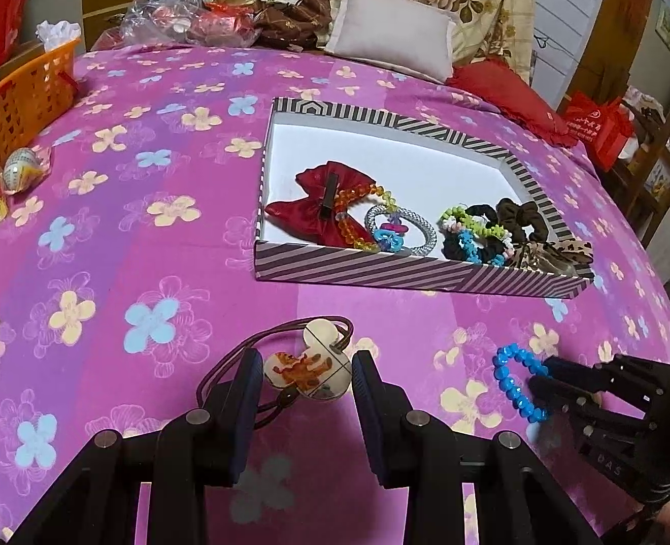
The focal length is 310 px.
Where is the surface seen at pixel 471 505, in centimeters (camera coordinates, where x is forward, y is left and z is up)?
(13.5, -8.6, -13.6)

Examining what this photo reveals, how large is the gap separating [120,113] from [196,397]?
402 millimetres

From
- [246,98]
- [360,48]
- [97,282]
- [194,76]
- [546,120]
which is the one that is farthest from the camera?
[360,48]

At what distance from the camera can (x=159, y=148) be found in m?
0.273

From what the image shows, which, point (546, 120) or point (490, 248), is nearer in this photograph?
point (490, 248)

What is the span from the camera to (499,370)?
193 mm

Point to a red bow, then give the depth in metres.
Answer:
[314,202], 0.234 metres

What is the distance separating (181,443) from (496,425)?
19.3cm

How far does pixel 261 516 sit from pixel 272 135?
1.089ft

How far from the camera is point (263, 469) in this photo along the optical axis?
0.434 feet

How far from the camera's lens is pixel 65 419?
4.43 inches

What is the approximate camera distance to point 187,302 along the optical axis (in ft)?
0.588

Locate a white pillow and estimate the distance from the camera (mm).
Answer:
(391, 29), 741 mm

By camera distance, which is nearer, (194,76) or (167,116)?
(167,116)

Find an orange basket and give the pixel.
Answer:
(0,105)

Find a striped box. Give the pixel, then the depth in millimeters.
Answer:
(350,265), 193 millimeters

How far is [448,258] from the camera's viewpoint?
24.7cm

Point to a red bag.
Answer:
[599, 126]

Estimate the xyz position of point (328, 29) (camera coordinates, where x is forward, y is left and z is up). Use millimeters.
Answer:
(738, 0, 737)

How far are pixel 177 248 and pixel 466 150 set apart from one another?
14.56 inches

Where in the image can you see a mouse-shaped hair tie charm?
(307,367)

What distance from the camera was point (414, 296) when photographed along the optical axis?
8.74 inches

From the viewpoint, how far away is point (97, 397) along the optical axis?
0.128 metres
